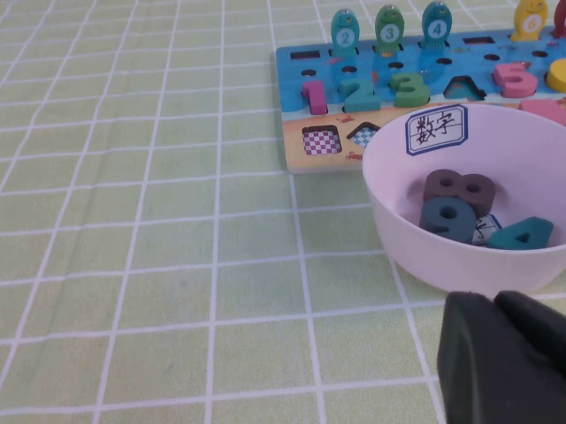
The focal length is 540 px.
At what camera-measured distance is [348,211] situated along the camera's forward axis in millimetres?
359

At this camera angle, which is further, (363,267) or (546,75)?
(546,75)

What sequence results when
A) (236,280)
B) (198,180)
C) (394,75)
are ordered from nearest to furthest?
(236,280)
(198,180)
(394,75)

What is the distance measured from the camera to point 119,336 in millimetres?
294

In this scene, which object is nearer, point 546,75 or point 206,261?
point 206,261

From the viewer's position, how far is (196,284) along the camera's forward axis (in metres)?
0.32

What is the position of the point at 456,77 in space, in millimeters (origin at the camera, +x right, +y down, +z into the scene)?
(149, -122, 471)

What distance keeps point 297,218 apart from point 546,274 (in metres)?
0.15

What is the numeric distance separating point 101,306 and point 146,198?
9.9cm

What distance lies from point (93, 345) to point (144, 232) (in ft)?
0.30

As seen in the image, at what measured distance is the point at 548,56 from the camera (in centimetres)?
48.4

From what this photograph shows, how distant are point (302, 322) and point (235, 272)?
56 mm

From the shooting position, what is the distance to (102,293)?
0.32 m

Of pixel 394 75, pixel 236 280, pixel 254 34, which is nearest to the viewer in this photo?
pixel 236 280

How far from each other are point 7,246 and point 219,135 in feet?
0.58

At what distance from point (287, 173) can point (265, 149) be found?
0.125ft

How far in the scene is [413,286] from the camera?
305 mm

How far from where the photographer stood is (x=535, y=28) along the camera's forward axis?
0.51 meters

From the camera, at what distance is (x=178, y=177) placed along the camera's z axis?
40.3 centimetres

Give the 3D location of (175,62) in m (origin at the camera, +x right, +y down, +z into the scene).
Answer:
(-0.112, -0.159, 0.555)

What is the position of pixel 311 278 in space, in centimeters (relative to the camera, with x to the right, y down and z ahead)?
(1.6, 3.6, 31.5)

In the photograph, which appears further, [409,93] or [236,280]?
[409,93]

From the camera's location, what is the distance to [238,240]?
346 mm
